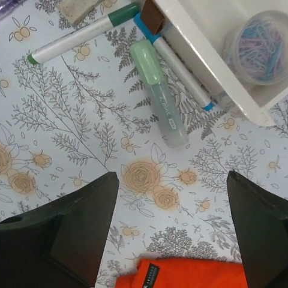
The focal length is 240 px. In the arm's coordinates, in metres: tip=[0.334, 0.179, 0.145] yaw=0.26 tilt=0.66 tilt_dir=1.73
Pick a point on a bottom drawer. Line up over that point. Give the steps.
Bottom drawer: pixel (222, 66)
Where the gripper would land: (165, 139)
Offset right in the picture ≈ 0.043 m
Offset up in the picture ≈ 0.073 m
Picture right, in the arm's axes = (cos(yaw), sin(yaw)) = (cos(0.26), sin(0.26)) = (0.966, 0.257)
Picture up, in the arm's axes = (-sin(yaw), cos(yaw)) = (-0.257, 0.966)
Move = offset right × picture right + offset up × picture up = 0.043 × (0.966, 0.257) + 0.073 × (-0.257, 0.966) = (0.023, 0.082) m
Goal = tip + move = (0.334, 0.179) + (0.023, 0.082) = (0.357, 0.261) m
Length of the move = √(0.023² + 0.082²) = 0.085 m
Lined up to begin with (within 0.02 m)? 0.085 ≥ 0.02, so no
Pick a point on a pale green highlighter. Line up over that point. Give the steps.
Pale green highlighter: pixel (159, 96)
Where the gripper would land: (165, 139)
Offset right in the picture ≈ -0.007 m
Offset up in the picture ≈ 0.049 m
Picture right, in the arm's axes = (cos(yaw), sin(yaw)) = (cos(0.26), sin(0.26)) = (0.966, 0.257)
Picture up, in the arm's axes = (-sin(yaw), cos(yaw)) = (-0.257, 0.966)
Move = offset right × picture right + offset up × picture up = -0.007 × (0.966, 0.257) + 0.049 × (-0.257, 0.966) = (-0.019, 0.046) m
Goal = tip + move = (0.334, 0.179) + (-0.019, 0.046) = (0.315, 0.225) m
Length of the move = √((-0.019)² + 0.046²) = 0.050 m
Lined up to begin with (within 0.02 m)? 0.050 ≥ 0.02, so no
